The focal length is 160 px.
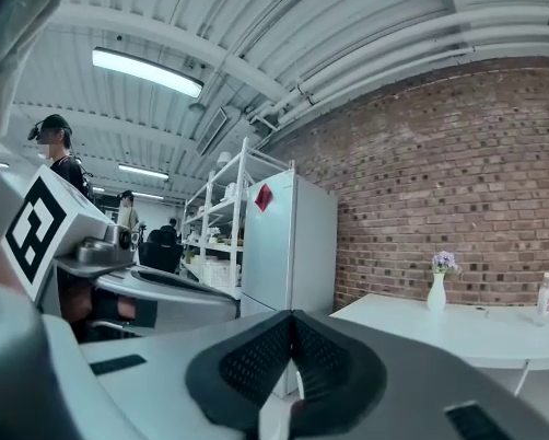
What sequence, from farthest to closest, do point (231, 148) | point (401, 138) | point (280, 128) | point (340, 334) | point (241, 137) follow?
point (231, 148)
point (241, 137)
point (280, 128)
point (401, 138)
point (340, 334)

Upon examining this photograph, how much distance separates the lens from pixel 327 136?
154.6 centimetres

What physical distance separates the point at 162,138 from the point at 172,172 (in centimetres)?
176.5

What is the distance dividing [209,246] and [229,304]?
5.716ft

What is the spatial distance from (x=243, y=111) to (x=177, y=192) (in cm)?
411.9

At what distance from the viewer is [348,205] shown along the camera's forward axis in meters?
1.272

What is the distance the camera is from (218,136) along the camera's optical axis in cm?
232.7

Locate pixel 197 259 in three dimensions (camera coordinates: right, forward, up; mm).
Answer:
(-1080, 2198, -543)

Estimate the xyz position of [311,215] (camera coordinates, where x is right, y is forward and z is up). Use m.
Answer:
(0.232, 1.038, 0.033)

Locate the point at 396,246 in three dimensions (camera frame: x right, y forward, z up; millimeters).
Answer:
(815, 929, -175)

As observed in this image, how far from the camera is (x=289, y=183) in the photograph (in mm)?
960

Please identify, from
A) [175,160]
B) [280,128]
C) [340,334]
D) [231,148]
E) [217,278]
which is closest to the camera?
[340,334]

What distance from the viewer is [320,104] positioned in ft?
4.674

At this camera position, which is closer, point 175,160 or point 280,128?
point 280,128

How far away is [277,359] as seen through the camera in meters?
0.084

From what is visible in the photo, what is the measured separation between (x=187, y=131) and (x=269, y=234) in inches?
105.54

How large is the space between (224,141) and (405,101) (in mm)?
2306

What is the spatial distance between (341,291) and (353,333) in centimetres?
133.3

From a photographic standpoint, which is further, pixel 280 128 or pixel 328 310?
pixel 280 128

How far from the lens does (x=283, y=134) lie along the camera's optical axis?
2108mm

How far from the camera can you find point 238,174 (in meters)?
1.374

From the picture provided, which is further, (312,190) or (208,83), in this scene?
(208,83)

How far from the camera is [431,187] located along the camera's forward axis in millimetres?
794
